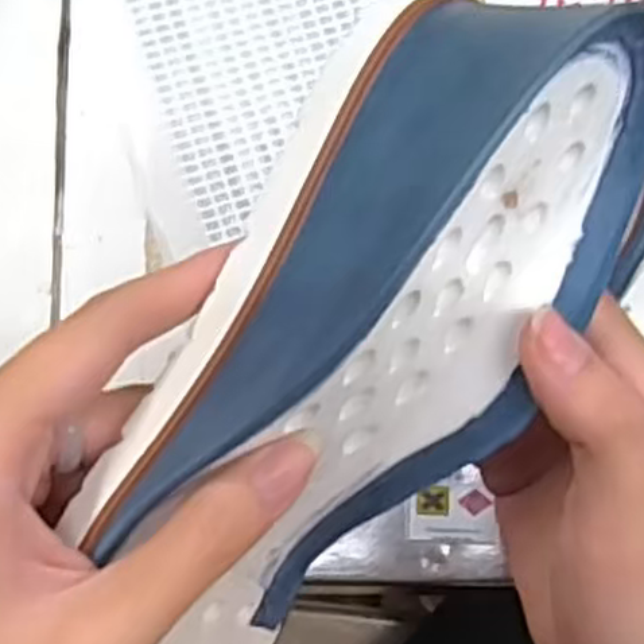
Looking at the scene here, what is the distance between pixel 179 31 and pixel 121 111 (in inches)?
1.60

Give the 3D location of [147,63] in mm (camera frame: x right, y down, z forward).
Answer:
(-70, -103, 394)

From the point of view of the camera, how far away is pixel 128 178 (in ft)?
1.270

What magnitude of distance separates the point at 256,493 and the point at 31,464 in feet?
0.165

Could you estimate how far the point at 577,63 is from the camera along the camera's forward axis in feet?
0.697

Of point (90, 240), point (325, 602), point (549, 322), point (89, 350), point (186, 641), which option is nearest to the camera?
point (89, 350)

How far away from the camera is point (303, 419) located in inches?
9.08

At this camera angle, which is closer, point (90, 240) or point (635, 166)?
point (635, 166)

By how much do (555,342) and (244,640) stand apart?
0.135 meters

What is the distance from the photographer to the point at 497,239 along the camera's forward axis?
9.18 inches

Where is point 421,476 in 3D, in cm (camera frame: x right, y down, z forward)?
(2.6, 4.1, 26.0)

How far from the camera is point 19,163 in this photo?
0.385 m

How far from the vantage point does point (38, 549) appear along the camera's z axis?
0.204 meters

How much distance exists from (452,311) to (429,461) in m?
0.045

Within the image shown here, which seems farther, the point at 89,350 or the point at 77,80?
the point at 77,80

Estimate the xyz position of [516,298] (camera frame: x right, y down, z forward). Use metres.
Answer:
(0.048, -0.006, 0.245)

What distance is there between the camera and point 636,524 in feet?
0.781

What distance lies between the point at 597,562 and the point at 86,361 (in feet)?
0.431

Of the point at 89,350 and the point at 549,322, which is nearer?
the point at 89,350

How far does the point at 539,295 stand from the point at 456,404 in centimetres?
3.4

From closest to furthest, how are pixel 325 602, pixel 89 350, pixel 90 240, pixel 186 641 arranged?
pixel 89 350, pixel 186 641, pixel 90 240, pixel 325 602

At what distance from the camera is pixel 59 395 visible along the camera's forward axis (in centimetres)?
20.7

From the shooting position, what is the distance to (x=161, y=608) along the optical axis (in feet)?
0.676
